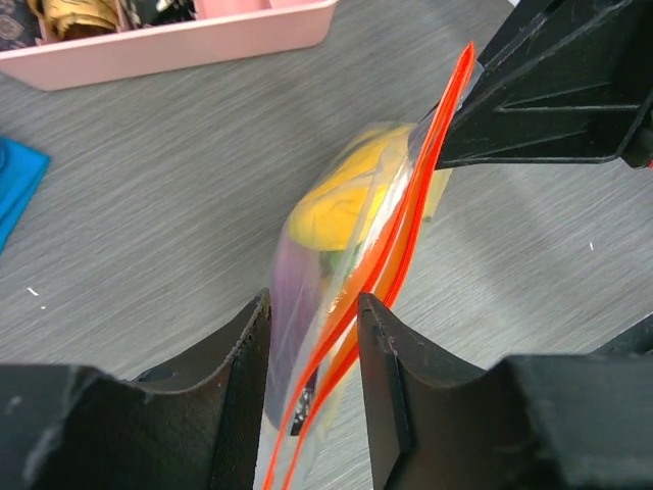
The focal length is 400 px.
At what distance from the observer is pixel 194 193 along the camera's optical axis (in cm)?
38.2

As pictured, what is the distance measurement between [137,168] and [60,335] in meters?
0.172

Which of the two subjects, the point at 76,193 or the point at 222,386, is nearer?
the point at 222,386

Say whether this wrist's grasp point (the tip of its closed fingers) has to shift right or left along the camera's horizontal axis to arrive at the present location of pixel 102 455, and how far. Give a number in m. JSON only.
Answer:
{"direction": "left", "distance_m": 0.017}

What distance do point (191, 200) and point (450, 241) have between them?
0.843 ft

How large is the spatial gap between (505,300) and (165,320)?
33.7 cm

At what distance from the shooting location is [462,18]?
0.402 m

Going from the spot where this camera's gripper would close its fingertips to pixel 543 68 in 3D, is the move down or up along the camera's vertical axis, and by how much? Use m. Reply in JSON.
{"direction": "up", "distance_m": 0.080}

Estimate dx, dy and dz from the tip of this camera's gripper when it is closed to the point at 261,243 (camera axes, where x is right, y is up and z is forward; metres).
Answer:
(-0.060, 0.022, 0.238)

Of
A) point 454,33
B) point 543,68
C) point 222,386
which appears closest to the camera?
point 222,386

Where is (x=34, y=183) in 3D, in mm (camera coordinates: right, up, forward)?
(-269, 59, 364)

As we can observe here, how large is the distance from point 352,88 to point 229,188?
0.156 m

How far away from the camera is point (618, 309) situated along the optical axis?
1.369 feet

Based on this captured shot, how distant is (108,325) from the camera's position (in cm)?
37.5

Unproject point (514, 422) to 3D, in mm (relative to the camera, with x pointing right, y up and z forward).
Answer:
(17, -16, 36)

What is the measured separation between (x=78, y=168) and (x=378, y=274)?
0.342 meters

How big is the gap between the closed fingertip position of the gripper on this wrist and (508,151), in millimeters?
97

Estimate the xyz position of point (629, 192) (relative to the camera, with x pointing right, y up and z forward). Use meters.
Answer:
(0.318, 0.058, 0.418)

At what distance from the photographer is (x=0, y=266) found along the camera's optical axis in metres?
0.367

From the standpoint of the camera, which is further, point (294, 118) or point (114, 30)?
point (294, 118)

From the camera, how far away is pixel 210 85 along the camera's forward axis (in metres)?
0.382

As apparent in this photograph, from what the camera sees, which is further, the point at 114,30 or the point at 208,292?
the point at 208,292

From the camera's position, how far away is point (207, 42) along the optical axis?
0.331 m

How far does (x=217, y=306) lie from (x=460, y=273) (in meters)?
0.242

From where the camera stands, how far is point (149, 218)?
378 millimetres

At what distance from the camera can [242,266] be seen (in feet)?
1.265

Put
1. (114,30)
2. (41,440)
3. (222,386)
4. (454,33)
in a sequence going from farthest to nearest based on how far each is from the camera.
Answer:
(454,33), (114,30), (222,386), (41,440)
